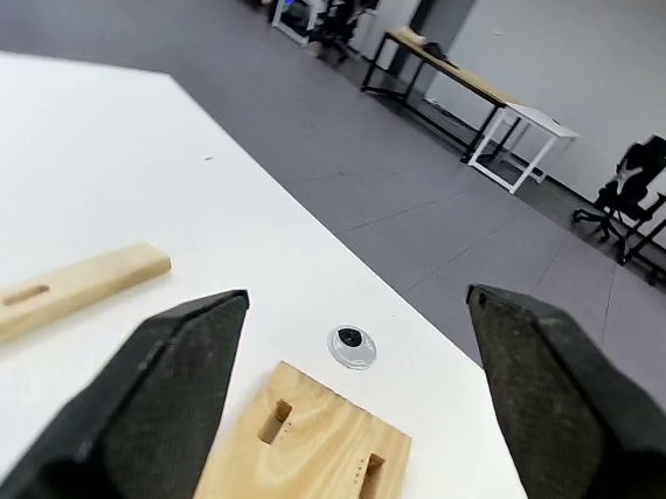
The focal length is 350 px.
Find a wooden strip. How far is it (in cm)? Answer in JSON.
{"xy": [37, 302], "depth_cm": 26.8}
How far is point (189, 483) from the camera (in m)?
0.069
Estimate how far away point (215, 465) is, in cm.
22.4
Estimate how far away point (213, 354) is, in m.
0.080
